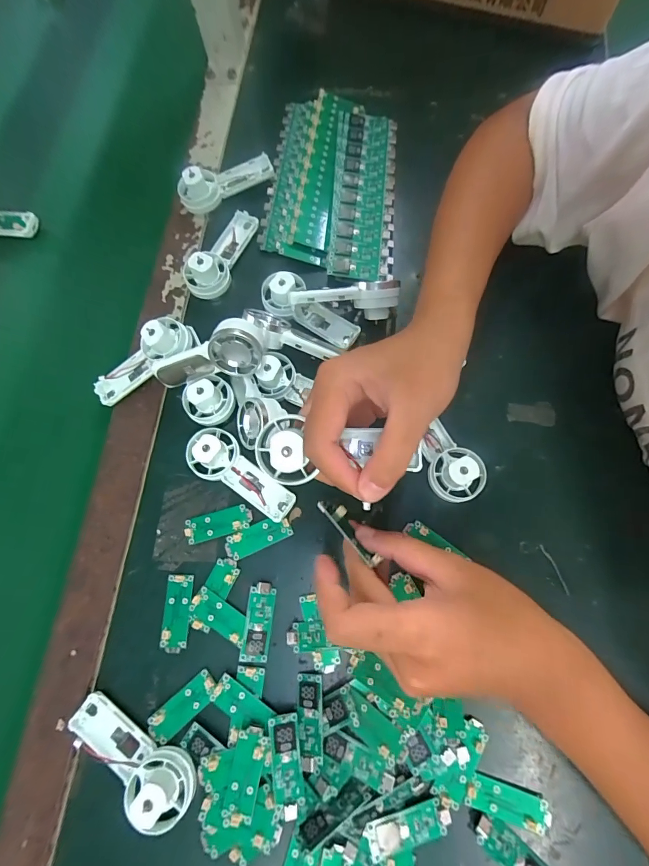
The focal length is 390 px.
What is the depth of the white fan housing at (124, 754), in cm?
24.5
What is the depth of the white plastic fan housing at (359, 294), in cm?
32.4
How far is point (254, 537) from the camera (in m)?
0.291
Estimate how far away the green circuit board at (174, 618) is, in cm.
28.1
